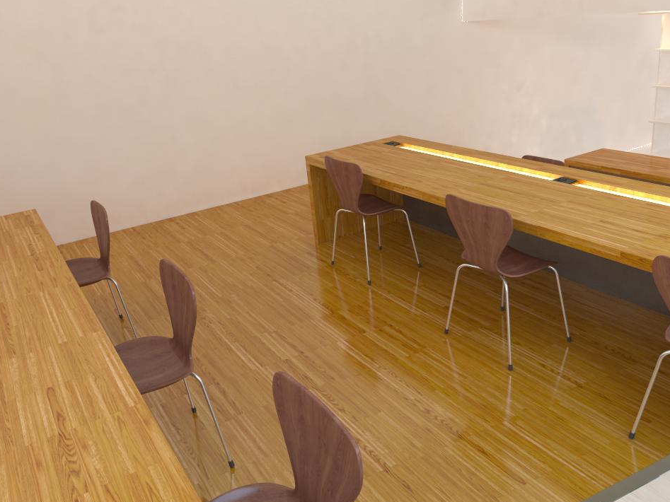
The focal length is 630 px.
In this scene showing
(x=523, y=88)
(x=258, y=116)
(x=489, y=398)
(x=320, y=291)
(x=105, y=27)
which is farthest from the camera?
(x=523, y=88)

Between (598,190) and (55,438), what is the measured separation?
239 cm

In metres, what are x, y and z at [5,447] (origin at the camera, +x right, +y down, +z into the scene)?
(-0.77, 0.46, 1.46)

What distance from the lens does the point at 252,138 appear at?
17.6ft

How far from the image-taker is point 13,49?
430 centimetres

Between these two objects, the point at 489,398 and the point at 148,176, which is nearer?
the point at 489,398

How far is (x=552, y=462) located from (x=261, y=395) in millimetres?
1166

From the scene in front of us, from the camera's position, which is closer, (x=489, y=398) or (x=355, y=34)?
(x=489, y=398)

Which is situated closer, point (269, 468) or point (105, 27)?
point (269, 468)

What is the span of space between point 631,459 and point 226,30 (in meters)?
4.25

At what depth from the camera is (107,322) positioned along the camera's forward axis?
3.43 meters

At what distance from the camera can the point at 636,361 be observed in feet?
8.54

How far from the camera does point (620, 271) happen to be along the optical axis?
10.1 ft

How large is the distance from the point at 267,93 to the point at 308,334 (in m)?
2.89

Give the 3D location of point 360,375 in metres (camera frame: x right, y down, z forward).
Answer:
(0.11, 0.53, 2.71)

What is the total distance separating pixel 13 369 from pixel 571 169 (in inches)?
104

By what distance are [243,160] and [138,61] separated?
1163mm

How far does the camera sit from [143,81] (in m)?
4.80

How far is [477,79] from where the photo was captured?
21.3ft

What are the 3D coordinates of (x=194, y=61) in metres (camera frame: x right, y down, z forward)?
(-1.11, -1.50, 4.95)

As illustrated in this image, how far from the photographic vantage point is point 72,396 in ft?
5.37

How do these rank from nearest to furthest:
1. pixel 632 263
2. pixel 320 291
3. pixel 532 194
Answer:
1. pixel 632 263
2. pixel 532 194
3. pixel 320 291

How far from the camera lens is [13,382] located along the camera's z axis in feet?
5.69
